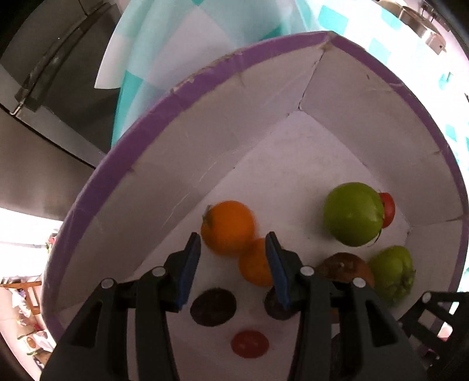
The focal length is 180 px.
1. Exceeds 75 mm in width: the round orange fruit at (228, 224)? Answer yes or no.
no
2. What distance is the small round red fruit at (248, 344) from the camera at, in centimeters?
11.9 cm
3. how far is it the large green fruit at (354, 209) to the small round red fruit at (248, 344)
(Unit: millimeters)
146 mm
